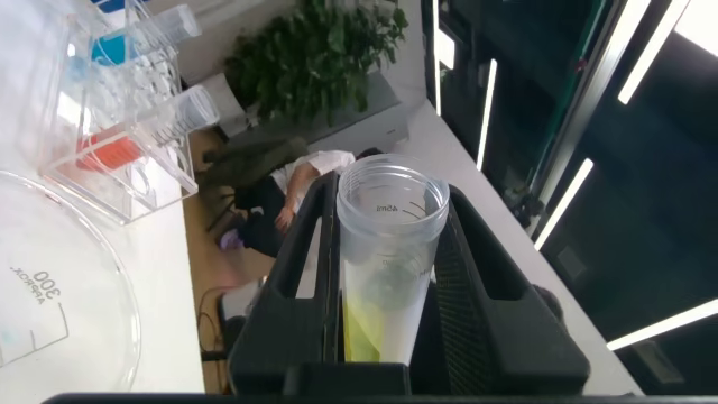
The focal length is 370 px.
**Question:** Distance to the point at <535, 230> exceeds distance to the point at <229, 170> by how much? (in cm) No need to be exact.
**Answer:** 245

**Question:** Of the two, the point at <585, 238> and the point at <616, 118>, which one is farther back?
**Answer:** point at <585, 238>

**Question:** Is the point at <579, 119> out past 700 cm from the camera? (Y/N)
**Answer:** N.

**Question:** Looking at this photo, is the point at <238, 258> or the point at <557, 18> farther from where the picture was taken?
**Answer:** point at <557, 18>

